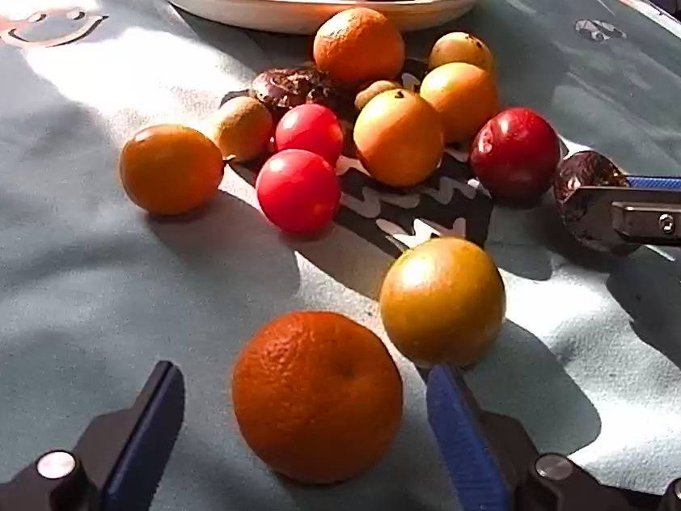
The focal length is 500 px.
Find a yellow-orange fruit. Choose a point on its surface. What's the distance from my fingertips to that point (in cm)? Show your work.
Where the fingertips would meet: at (303, 371), depth ≈ 13.1 cm
Yellow-orange fruit: at (442, 301), depth ≈ 12.9 cm
Ahead = object depth - fingertip depth = 12.9 - 13.1 = -0.2 cm
Right of the fingertips ≈ 3.7 cm
Down from the fingertips ≈ -1.9 cm
Distance = √(ahead² + right² + down²) = √((-0.2)² + 3.7² + (-1.9)²) = 4.2 cm
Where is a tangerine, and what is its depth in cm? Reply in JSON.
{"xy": [317, 394], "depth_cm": 10.9}
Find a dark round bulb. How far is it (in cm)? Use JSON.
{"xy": [586, 175], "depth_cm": 15.8}
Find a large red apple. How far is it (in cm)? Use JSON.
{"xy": [513, 154], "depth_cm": 18.4}
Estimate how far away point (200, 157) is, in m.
0.177
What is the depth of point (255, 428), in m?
0.110
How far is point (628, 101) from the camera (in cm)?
27.3
